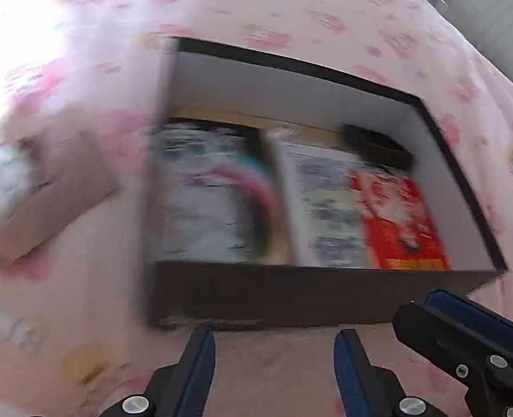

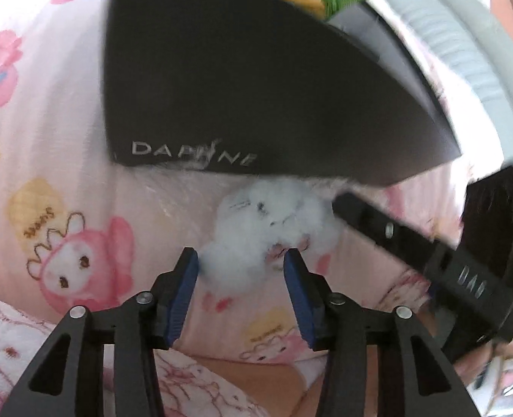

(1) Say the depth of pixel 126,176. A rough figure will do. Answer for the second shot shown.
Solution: 15 cm.
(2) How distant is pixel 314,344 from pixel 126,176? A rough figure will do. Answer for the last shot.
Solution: 15 cm.
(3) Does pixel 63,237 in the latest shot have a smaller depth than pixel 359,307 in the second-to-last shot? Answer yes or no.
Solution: Yes.
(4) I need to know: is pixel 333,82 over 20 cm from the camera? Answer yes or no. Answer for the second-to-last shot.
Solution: Yes.
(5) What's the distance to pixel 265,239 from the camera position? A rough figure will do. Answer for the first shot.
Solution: 30 cm.
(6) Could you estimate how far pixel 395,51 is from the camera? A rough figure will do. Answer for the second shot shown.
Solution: 22 cm.
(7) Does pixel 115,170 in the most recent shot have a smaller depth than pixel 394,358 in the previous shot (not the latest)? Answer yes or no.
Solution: Yes.
